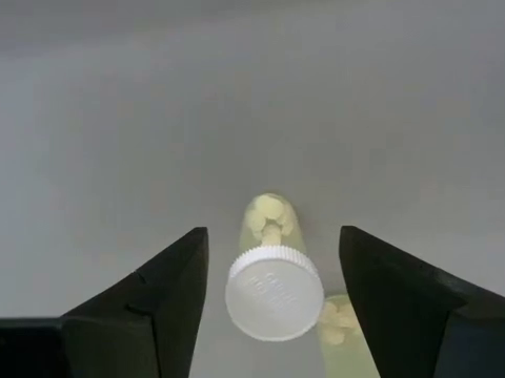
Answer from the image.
Operator: i wonder if the white cap at pixel (274, 288) is wider than 4 centimetres
(yes/no)
Robot: no
